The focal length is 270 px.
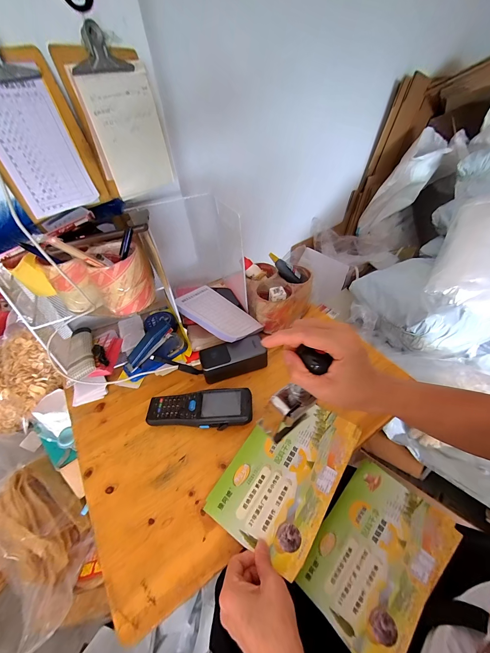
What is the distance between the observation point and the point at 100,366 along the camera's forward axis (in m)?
0.517

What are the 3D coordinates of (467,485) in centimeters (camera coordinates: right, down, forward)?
(49.4, 35.3, 57.5)

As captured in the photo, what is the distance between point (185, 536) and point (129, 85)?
0.718 metres

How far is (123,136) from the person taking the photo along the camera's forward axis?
487 millimetres

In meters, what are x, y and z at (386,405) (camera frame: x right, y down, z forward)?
(0.143, 0.080, 0.265)

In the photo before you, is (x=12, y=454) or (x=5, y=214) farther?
(x=12, y=454)

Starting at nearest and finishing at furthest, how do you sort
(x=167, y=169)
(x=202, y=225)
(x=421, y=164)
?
1. (x=167, y=169)
2. (x=202, y=225)
3. (x=421, y=164)

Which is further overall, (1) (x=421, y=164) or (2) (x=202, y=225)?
(1) (x=421, y=164)

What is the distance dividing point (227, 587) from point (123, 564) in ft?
0.488

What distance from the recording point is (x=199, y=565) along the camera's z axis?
329 mm

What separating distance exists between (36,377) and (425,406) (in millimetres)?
885

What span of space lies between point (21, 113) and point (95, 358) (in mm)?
398

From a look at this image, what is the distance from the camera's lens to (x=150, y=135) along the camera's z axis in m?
0.525

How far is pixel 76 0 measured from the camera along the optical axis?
15.79 inches

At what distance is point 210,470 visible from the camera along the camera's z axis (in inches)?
16.07

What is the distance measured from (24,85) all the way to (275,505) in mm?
702

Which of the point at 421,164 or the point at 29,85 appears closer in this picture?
the point at 29,85

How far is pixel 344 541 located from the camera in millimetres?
388

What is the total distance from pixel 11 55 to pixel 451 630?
37.07 inches

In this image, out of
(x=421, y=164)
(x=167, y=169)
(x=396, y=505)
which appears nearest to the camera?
(x=396, y=505)

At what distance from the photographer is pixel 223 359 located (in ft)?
1.638

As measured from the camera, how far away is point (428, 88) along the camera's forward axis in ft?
3.697

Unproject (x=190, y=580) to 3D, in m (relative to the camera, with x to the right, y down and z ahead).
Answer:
(-0.067, 0.312, 0.320)
